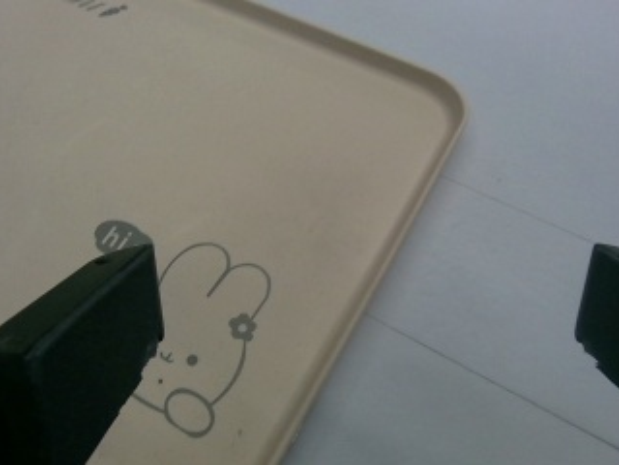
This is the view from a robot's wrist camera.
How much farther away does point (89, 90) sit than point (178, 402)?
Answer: 8.8 cm.
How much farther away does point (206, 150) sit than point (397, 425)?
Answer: 6.7 cm.
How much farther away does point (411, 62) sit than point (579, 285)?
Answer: 5.7 cm.
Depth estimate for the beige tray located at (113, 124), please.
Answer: 24.6 cm.
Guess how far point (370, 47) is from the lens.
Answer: 26.4 cm.
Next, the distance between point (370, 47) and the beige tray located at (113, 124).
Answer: 16.2 cm.
